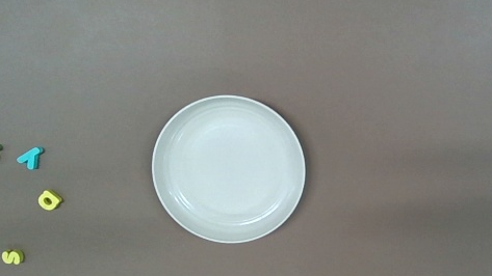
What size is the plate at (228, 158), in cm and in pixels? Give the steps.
Real size ~ 19.8 cm
Edge pixels: (152, 169), (305, 169)
Apparent size = 305 - 152 = 153 px
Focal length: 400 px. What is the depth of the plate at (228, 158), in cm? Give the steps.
Depth = focal length * real size / apparent size = 400 * 19.8 / 153 = 51.8 cm
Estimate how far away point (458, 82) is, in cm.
52.2
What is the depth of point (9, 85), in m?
0.518
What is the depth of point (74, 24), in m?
0.501
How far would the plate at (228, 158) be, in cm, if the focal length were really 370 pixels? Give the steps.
Depth = focal length * real size / apparent size = 370 * 19.8 / 153 = 47.9 cm
